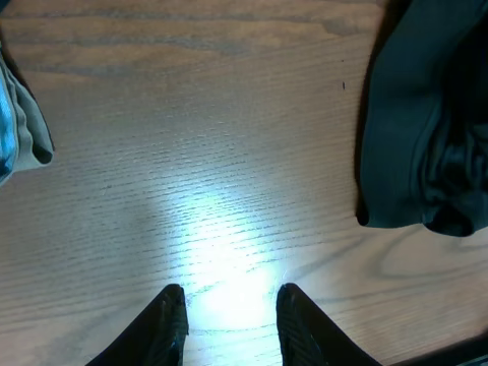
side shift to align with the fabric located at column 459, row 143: 18.7 centimeters right
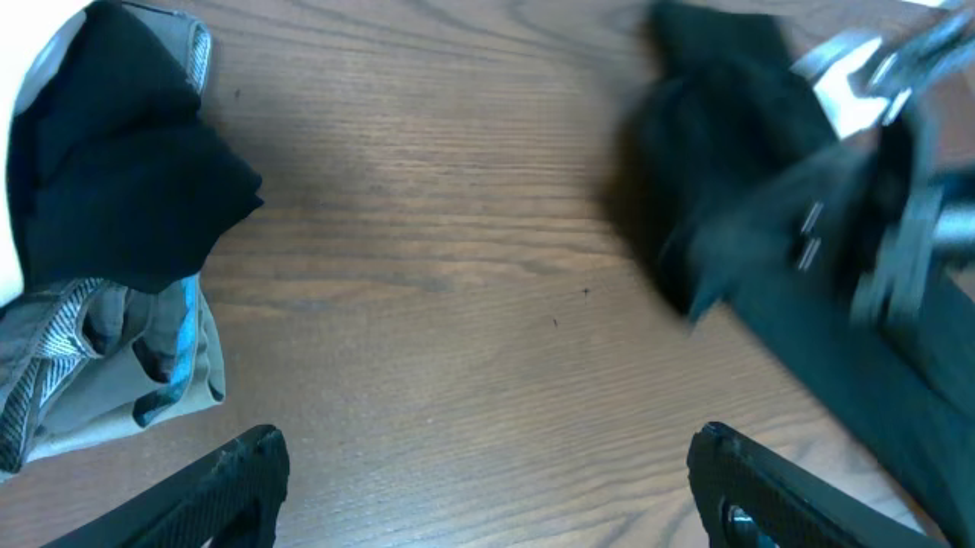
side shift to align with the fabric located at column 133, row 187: 15.2 centimeters left
